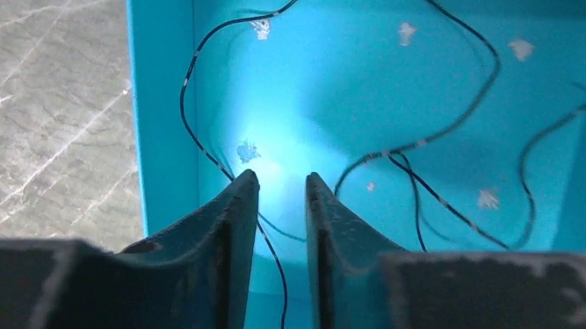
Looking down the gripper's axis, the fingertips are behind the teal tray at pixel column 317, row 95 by 5.2 centimeters.
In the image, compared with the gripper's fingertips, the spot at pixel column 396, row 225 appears lower.
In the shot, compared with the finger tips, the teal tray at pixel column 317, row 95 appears higher.
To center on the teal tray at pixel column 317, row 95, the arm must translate right.
